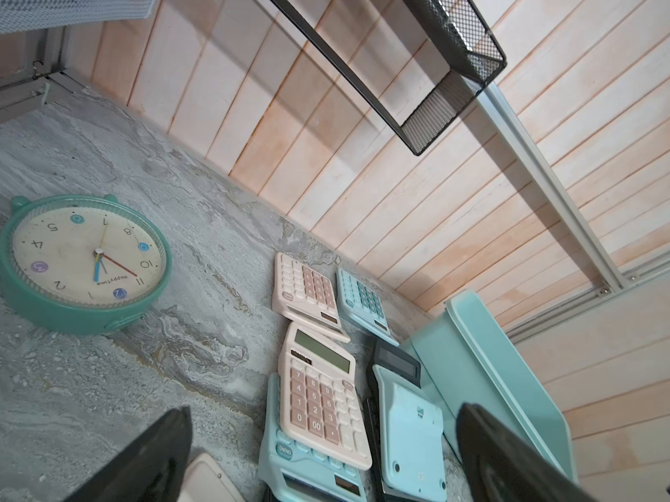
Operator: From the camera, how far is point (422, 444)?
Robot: Approximately 14.5 inches.
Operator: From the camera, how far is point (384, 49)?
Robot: Approximately 17.2 inches.
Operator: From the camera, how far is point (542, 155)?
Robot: Approximately 19.8 inches.
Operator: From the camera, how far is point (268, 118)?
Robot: Approximately 18.9 inches.
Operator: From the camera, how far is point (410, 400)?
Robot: Approximately 15.0 inches.
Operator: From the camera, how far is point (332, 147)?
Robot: Approximately 20.4 inches.
